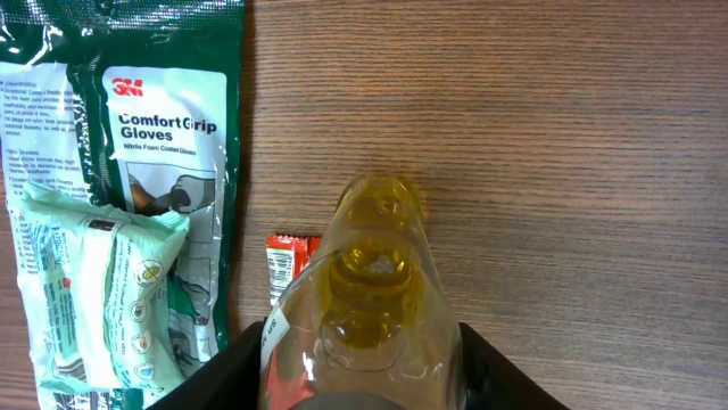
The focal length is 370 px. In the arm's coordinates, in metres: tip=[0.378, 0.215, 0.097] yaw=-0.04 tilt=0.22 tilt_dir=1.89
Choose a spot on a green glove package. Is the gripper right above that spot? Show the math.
Green glove package: at (120, 67)
Where the gripper would land: (377, 225)
Error right in the image ≈ -0.126 m
Error up in the image ≈ 0.080 m
Image right, in the arm's axes = (cos(yaw), sin(yaw)) = (cos(-0.04), sin(-0.04)) = (0.999, -0.040)
Image up, in the arm's axes = (-sin(yaw), cos(yaw)) = (0.040, 0.999)
Move = error right · image right + error up · image up = -0.126 · (0.999, -0.040) + 0.080 · (0.040, 0.999) = (-0.123, 0.085) m
New position = tip + move = (0.378, 0.215) + (-0.123, 0.085) = (0.255, 0.300) m
Distance to move = √((-0.123)² + 0.085²) = 0.150 m
Lined up (within 0.02 m)? 0.150 ≥ 0.02, so no
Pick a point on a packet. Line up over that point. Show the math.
Packet: at (105, 249)
Where the gripper would land: (377, 225)
Error right in the image ≈ -0.122 m
Error up in the image ≈ -0.003 m
Image right, in the arm's axes = (cos(yaw), sin(yaw)) = (cos(-0.04), sin(-0.04)) = (0.999, -0.040)
Image up, in the arm's axes = (-sin(yaw), cos(yaw)) = (0.040, 0.999)
Move = error right · image right + error up · image up = -0.122 · (0.999, -0.040) + (-0.003) · (0.040, 0.999) = (-0.122, 0.002) m
New position = tip + move = (0.378, 0.215) + (-0.122, 0.002) = (0.256, 0.217) m
Distance to move = √((-0.122)² + 0.002²) = 0.122 m
Lined up already (within 0.02 m)? 0.122 ≥ 0.02, so no
